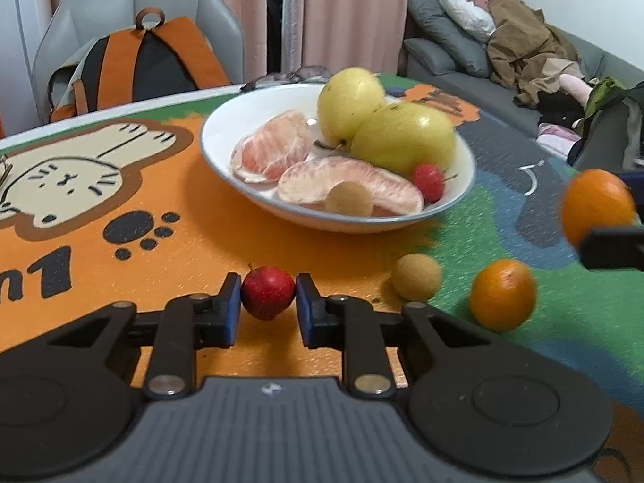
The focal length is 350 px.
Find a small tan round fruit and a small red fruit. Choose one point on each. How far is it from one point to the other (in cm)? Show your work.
Small tan round fruit: pixel (348, 199), depth ≈ 19.1 cm
Small red fruit: pixel (268, 292), depth ≈ 14.1 cm
Offset in the image plane ≈ 5.8 cm
Depth offset = 19.1 - 14.1 = 5.0 cm
Total distance = √(offset in the image plane² + depth offset²) = √(5.8² + 5.0²) = 7.7 cm
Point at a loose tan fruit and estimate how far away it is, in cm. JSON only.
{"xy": [417, 276], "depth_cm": 16.5}
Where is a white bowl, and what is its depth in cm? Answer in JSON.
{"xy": [458, 176], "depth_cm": 21.9}
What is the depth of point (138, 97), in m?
0.575
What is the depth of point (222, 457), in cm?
4.0
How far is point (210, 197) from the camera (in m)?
0.249
